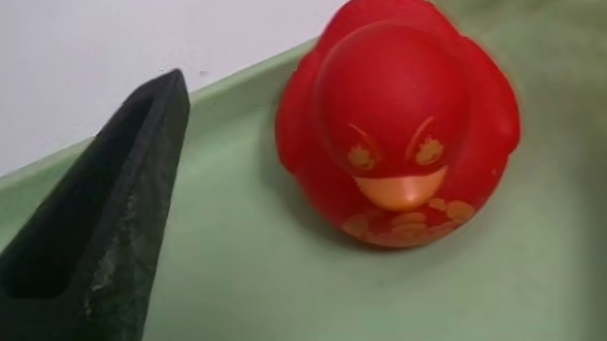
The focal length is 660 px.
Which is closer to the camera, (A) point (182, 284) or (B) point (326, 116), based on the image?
(B) point (326, 116)

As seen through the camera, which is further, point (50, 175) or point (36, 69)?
point (36, 69)

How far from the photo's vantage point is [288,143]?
12.8 centimetres

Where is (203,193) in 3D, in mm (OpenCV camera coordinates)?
(-21, 5, 146)

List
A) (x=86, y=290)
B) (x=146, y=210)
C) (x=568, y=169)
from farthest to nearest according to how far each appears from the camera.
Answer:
(x=568, y=169) → (x=146, y=210) → (x=86, y=290)

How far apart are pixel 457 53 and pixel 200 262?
0.219ft

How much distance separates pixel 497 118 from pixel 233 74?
61mm

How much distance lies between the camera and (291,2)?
0.17m

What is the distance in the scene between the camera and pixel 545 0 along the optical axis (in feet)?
0.50

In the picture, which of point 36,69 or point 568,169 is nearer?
point 568,169

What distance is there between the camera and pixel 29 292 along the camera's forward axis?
79mm

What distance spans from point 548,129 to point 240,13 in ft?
0.28

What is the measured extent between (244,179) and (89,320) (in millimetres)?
70

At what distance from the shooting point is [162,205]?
4.19 inches

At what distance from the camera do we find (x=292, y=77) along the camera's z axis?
13.6 centimetres

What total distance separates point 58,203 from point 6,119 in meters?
0.09

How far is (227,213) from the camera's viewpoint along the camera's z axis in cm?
14.2

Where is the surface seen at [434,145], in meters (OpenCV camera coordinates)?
(0.021, -0.004, 0.105)

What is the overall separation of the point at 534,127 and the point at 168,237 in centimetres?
8.1

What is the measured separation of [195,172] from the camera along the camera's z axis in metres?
0.15

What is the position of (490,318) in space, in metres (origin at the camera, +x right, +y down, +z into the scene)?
(0.034, 0.027, 0.120)

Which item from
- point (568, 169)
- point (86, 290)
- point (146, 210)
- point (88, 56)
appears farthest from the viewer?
point (88, 56)

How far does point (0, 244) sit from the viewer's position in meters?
0.15
